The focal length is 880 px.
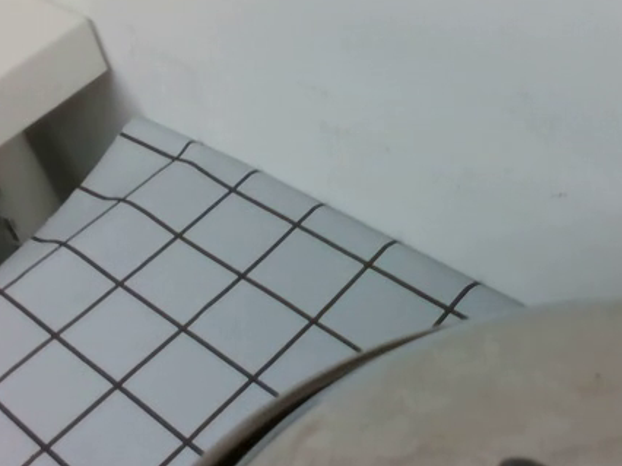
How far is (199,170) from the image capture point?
509 mm

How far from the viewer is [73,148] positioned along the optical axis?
0.635 m

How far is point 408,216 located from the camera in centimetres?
43.3

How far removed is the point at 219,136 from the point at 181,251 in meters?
0.080

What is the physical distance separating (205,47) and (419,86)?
0.456 feet

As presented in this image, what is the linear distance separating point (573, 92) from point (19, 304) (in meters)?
0.289

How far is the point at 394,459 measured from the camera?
16.9 cm

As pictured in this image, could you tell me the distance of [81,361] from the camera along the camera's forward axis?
1.382ft

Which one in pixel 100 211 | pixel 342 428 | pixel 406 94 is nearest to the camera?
pixel 342 428

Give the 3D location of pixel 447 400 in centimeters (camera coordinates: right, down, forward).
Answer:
(2.8, 3.4, 17.7)

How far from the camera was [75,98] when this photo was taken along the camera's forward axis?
59.1 cm

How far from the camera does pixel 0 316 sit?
45.0 centimetres

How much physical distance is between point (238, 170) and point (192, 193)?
30 mm

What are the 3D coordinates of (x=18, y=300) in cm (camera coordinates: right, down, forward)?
(-14.9, 3.5, 45.6)

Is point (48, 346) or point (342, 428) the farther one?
point (48, 346)

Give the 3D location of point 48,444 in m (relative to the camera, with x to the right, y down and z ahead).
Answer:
(-0.115, 0.093, 0.389)

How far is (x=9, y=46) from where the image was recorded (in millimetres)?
513

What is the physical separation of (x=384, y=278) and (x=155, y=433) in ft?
0.431

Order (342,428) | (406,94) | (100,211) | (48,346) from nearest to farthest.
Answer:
(342,428) → (406,94) → (48,346) → (100,211)

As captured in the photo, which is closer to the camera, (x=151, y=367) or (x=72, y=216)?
(x=151, y=367)

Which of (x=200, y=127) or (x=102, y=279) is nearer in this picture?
(x=102, y=279)

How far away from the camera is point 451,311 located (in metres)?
0.411

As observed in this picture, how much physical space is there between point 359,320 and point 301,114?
0.349 feet
